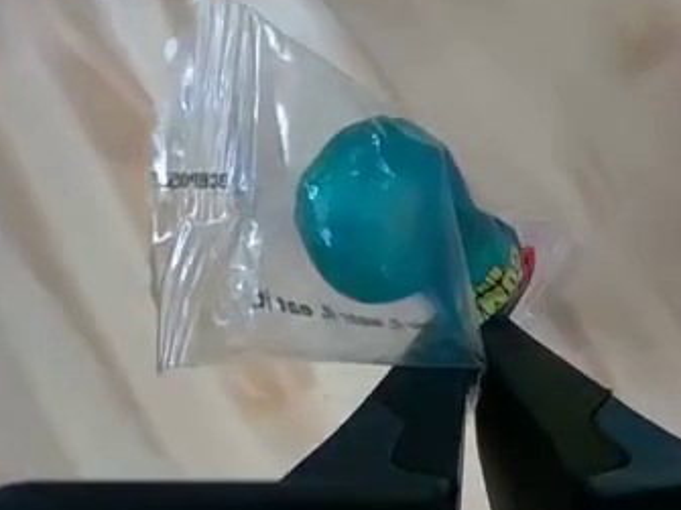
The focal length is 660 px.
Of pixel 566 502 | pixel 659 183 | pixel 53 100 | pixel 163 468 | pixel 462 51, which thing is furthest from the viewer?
pixel 53 100

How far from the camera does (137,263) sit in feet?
1.099

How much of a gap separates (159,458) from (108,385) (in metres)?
0.044

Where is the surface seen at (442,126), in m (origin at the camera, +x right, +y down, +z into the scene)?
(0.044, -0.055, 0.281)

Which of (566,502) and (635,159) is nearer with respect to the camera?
(566,502)

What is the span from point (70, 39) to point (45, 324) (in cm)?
14.6

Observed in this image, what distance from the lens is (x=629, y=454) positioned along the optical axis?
0.060m

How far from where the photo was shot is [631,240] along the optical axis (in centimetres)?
25.1

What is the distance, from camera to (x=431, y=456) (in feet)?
0.205

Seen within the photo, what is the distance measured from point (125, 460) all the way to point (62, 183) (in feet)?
0.465

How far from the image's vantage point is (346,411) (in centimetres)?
29.4

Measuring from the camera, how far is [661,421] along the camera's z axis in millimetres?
246

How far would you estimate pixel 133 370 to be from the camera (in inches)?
13.15

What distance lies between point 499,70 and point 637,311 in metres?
0.115

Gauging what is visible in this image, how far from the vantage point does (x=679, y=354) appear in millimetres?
244

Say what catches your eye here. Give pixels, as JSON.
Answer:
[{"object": "small candy", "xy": [377, 238]}]

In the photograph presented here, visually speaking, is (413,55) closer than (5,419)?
Yes

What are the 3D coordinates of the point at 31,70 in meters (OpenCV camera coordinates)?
(-0.160, -0.097, 0.363)
